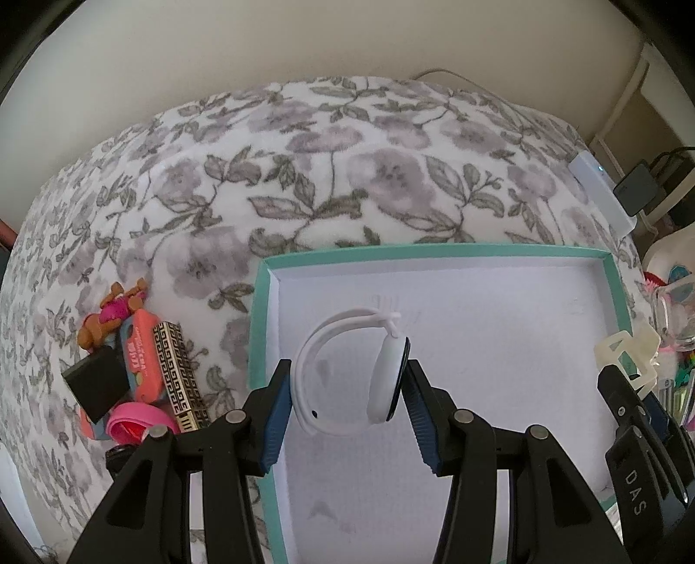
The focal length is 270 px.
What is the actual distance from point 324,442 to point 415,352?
0.265 feet

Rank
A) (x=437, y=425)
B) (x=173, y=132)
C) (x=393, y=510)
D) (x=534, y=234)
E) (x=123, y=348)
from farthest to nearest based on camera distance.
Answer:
1. (x=173, y=132)
2. (x=534, y=234)
3. (x=123, y=348)
4. (x=393, y=510)
5. (x=437, y=425)

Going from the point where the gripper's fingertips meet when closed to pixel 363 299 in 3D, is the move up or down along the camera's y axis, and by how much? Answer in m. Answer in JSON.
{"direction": "up", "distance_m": 0.034}

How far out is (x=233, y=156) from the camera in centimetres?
22.6

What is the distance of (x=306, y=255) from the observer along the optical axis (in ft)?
0.505

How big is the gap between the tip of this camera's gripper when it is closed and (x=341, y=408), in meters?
0.039

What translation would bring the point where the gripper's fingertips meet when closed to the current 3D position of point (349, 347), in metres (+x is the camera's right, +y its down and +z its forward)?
(0.002, -0.004, 0.034)

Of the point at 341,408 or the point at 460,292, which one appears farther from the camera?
the point at 460,292

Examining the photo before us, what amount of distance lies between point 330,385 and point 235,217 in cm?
15.1

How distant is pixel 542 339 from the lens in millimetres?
161

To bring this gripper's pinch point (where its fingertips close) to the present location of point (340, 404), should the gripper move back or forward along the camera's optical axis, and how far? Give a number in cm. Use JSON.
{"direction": "forward", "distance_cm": 2.3}

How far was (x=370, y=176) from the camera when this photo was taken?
0.683 feet

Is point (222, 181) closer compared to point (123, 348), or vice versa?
point (123, 348)

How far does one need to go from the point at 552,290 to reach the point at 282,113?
1.072 ft

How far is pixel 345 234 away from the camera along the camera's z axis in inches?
7.42

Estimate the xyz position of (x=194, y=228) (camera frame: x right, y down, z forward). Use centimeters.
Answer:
(-12.7, -5.9, 19.3)

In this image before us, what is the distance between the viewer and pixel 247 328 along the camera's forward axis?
0.173 m

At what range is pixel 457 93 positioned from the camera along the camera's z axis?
26.2 cm

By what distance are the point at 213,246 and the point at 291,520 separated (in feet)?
0.670

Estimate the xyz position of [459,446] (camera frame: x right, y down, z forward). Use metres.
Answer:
(0.035, 0.045, 0.067)

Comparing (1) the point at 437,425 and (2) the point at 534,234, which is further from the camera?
(2) the point at 534,234

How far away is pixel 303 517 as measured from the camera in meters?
0.130

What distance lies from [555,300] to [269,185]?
0.260 m

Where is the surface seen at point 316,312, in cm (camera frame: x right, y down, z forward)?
(-1.9, 0.9, 17.2)

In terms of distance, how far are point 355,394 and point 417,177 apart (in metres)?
0.180

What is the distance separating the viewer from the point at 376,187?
0.205 meters

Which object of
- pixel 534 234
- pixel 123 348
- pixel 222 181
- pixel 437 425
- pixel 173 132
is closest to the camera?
pixel 437 425
